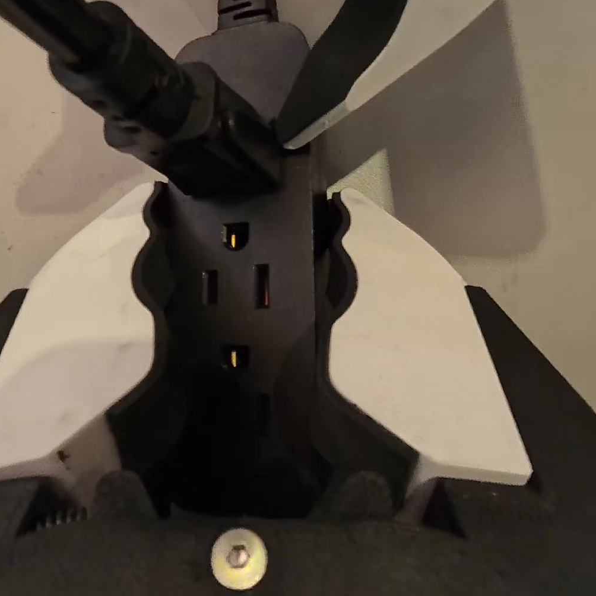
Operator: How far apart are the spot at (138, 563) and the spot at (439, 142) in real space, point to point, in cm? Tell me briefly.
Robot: The distance of the spot at (138, 563) from the spot at (439, 142) is about 14.0 centimetres.
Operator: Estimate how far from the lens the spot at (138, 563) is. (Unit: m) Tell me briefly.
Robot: Measured from the camera, the spot at (138, 563) is 0.053 metres away.
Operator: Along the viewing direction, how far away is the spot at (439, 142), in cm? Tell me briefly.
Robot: Along the camera's viewing axis, the spot at (439, 142) is 15.2 centimetres out.
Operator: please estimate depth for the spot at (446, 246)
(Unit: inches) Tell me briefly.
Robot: The distance between the lens and the spot at (446, 246) is 5.9 inches.
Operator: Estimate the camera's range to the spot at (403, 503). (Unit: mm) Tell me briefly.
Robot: In camera coordinates, the spot at (403, 503) has a depth of 72 millimetres.
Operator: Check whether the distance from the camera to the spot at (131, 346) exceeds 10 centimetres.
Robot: no
